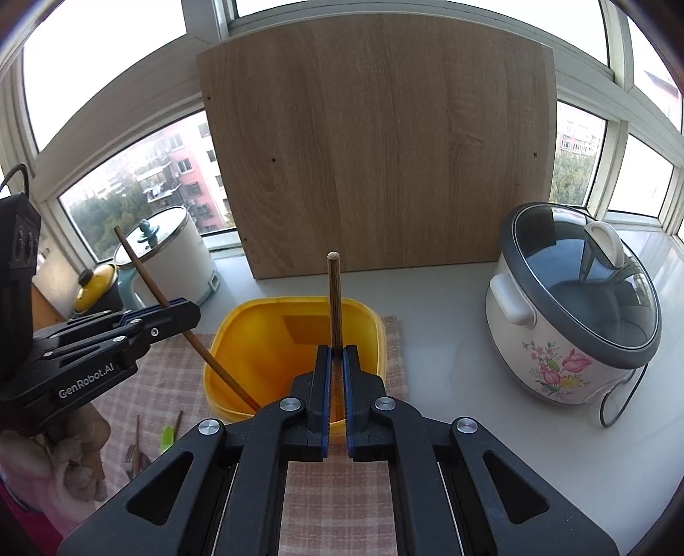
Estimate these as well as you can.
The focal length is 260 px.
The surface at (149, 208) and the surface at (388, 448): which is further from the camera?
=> The surface at (149, 208).
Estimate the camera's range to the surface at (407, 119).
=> 294 mm.
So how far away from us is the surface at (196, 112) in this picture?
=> 353 mm.
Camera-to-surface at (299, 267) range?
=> 450 mm.
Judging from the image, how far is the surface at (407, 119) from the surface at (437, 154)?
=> 65 mm.
